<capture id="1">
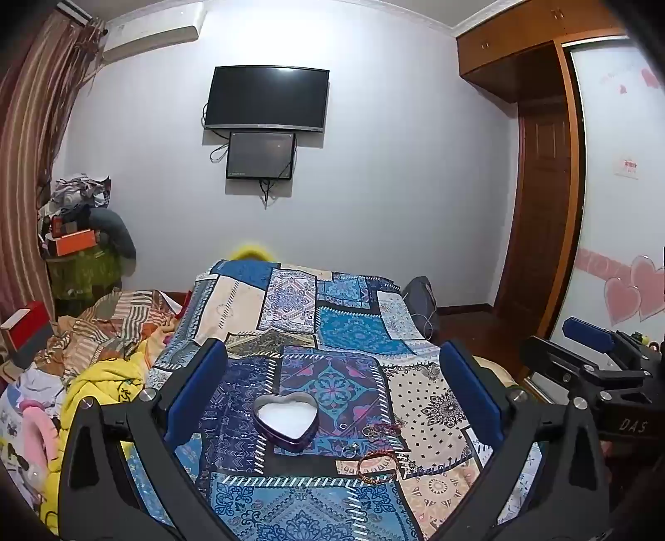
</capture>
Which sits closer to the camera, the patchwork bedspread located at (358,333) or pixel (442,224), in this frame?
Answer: It's the patchwork bedspread located at (358,333).
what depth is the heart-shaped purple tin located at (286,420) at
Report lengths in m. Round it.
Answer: It's about 0.3 m away.
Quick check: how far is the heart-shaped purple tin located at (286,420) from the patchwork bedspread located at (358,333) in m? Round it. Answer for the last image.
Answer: Best guess: 0.5 m.
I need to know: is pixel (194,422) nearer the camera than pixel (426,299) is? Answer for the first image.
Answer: Yes.
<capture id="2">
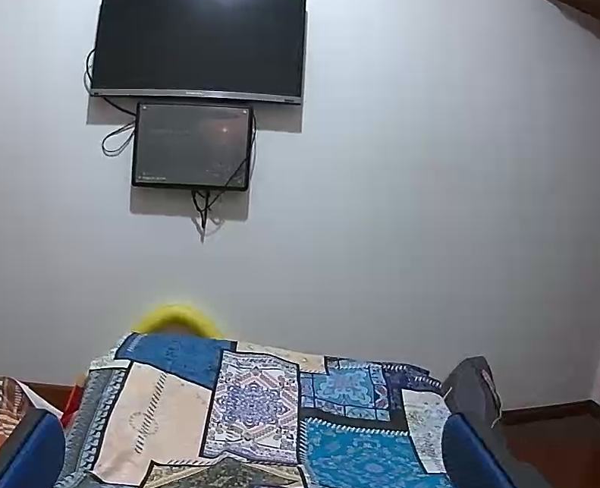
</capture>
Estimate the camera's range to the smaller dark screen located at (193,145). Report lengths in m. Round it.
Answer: About 1.5 m from the camera.
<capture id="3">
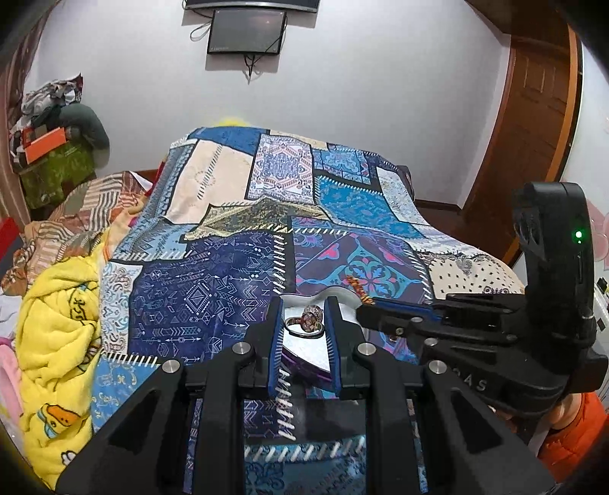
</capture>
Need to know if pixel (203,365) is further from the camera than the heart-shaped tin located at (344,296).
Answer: No.
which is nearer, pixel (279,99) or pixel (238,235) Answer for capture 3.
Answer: Looks like pixel (238,235).
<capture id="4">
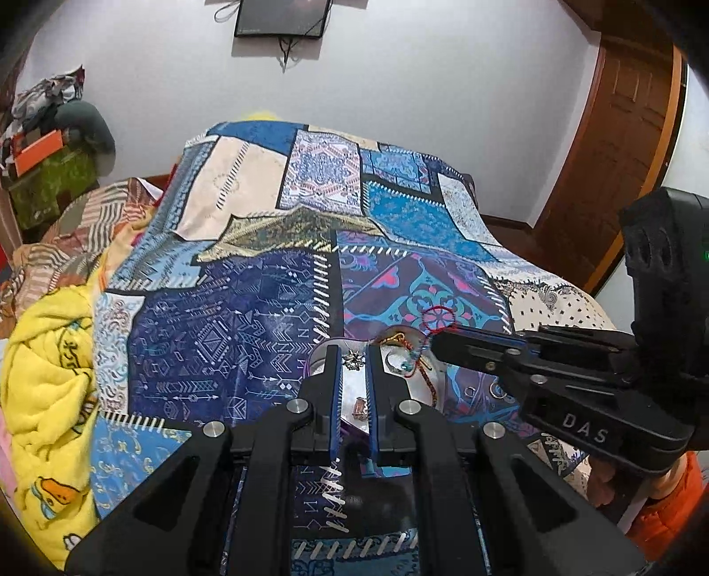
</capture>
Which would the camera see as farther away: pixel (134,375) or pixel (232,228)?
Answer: Pixel (232,228), it's more distant.
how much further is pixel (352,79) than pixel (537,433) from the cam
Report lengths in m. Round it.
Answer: Pixel (352,79) sits 0.9 m further back.
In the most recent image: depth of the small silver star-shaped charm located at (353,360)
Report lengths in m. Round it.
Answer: The camera is 0.2 m from the small silver star-shaped charm located at (353,360).
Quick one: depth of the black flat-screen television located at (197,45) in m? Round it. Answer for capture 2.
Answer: Its depth is about 1.5 m.
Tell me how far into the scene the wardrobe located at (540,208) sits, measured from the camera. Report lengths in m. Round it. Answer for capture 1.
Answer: 1.5 m or so.
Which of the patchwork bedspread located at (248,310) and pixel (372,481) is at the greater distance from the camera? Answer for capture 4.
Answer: the patchwork bedspread located at (248,310)
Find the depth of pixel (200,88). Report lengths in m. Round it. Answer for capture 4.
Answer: I'd estimate 0.9 m.
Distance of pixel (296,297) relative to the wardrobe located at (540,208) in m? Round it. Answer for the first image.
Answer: Just about 2.0 m.
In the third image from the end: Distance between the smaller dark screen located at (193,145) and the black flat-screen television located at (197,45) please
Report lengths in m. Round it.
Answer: 0.4 m
